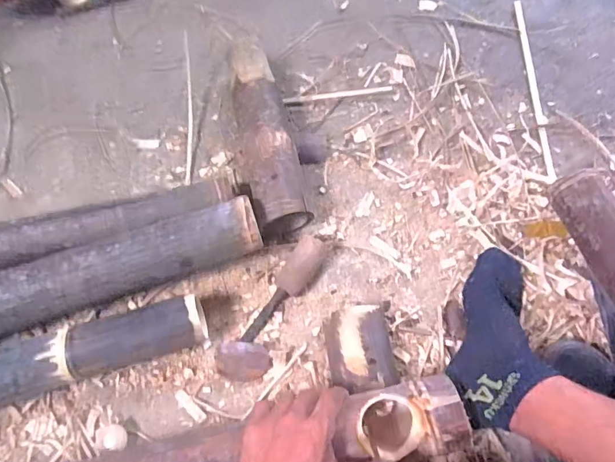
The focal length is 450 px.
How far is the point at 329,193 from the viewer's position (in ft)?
2.233

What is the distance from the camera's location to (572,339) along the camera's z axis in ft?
1.905

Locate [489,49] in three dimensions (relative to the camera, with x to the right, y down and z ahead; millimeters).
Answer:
(323, -323, 793)

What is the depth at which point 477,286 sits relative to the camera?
0.564m

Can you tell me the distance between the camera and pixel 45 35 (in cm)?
78.8

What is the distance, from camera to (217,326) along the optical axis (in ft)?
1.982

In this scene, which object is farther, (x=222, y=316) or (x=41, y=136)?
(x=41, y=136)

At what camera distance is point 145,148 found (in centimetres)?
71.8

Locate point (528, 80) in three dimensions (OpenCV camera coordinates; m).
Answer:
(0.379, -0.257, 0.764)

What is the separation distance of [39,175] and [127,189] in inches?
5.42

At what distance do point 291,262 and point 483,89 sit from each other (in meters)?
0.447

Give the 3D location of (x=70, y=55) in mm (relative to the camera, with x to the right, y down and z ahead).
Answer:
(-407, -302, 781)

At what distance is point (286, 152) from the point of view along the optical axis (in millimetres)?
631

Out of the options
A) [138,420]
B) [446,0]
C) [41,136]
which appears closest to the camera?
[138,420]

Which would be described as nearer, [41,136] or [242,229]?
[242,229]

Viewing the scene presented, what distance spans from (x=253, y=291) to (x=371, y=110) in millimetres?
359

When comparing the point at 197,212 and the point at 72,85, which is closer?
the point at 197,212

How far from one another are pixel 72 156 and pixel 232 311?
357mm

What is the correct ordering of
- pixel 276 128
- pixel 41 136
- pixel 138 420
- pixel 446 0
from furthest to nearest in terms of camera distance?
pixel 446 0, pixel 41 136, pixel 276 128, pixel 138 420

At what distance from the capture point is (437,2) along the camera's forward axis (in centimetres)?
84.1

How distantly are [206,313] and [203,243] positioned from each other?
0.365ft

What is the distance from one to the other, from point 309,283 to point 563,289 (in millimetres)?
341

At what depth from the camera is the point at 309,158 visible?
70.2cm
